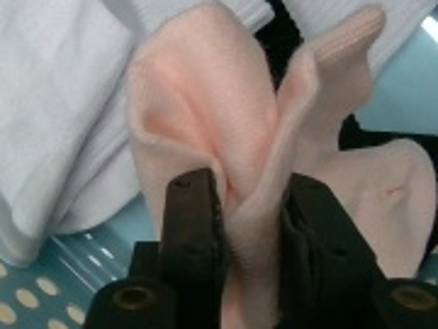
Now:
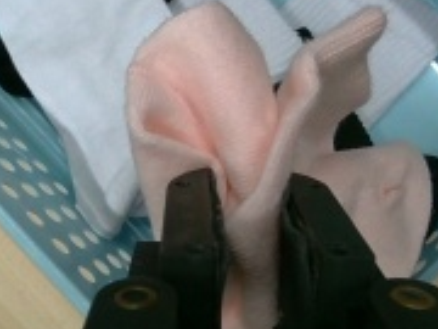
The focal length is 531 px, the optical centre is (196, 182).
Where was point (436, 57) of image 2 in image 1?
[436, 7]
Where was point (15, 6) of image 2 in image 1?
out of view
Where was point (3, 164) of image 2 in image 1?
out of view
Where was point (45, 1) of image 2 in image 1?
out of view
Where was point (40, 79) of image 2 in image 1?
out of view
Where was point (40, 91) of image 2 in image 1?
out of view
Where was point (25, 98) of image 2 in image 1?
out of view
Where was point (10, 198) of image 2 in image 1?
out of view
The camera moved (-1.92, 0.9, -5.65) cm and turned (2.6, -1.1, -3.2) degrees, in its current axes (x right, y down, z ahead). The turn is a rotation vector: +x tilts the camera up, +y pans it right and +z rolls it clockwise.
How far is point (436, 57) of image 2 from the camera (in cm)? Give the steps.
In image 1: (436, 7)
Lens distortion: small
Corrected for the turn = (436, 7) rotated by (-2.6, 1.1, 3.2) degrees = (454, 46)
Parallax in x = 454 - 436 = 18 px
Pixels from centre = 454 - 196 = 258 px
Depth = (focal length · move right - pixels from centre · move ahead) / parallax = (531 · (-1.92) - 258 · (-5.65)) / 18 = (-1019.52 - (-1457.7)) / 18 = 438.18 / 18 = 24.3 cm
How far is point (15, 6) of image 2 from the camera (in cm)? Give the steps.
In image 1: out of view, so can't triangulate
Depth ≈ 27.1 cm
